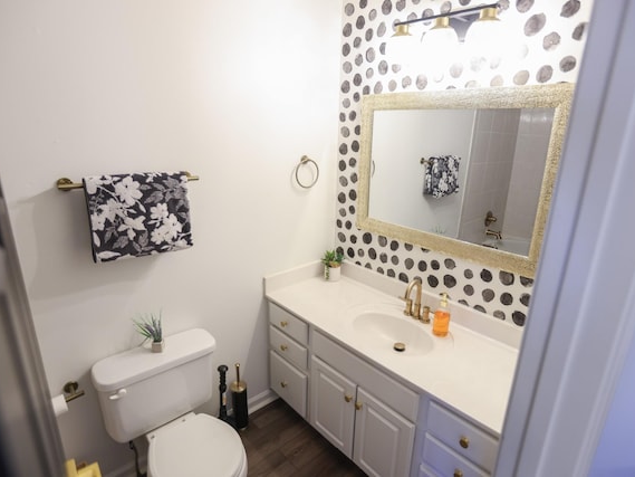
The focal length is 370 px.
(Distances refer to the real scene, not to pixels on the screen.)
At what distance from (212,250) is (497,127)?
4.53ft

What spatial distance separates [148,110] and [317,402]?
1.56 meters

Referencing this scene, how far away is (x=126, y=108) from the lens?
57.1 inches

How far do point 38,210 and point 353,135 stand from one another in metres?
1.47

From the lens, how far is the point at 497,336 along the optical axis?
1.62 meters

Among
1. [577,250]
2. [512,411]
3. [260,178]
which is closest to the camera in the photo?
[577,250]

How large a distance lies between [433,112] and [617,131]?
1.37m

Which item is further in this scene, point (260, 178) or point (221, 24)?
point (260, 178)

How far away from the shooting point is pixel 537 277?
0.55 m

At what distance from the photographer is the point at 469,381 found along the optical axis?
4.56ft

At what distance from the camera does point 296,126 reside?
1.98 meters

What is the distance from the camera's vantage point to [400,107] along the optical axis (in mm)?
1821

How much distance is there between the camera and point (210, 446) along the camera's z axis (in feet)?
4.98

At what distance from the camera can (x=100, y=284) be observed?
1526mm

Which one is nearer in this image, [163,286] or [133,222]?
[133,222]

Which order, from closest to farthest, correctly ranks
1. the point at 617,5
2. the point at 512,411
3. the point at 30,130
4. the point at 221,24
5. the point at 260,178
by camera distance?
1. the point at 617,5
2. the point at 512,411
3. the point at 30,130
4. the point at 221,24
5. the point at 260,178

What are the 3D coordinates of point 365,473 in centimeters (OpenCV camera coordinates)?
(23, 113, 180)

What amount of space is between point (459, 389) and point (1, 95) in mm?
1818

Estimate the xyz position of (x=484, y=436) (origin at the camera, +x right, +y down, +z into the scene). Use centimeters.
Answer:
(55, 65, 121)

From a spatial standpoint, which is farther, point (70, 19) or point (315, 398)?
point (315, 398)

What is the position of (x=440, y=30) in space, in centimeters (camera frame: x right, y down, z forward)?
(50, -85, 152)

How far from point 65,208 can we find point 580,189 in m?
1.55

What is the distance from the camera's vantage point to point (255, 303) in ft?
6.77
